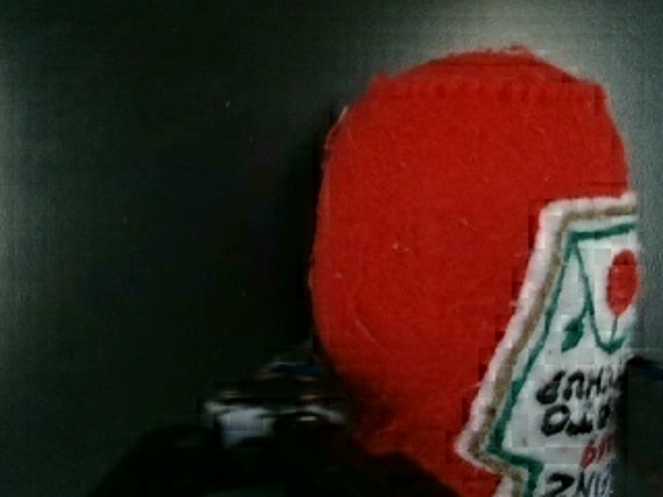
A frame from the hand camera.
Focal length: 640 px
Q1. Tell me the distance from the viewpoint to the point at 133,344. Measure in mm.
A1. Roughly 177 millimetres

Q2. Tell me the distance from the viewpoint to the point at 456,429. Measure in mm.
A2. Roughly 122 millimetres

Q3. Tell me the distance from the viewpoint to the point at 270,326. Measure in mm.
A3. Roughly 180 millimetres

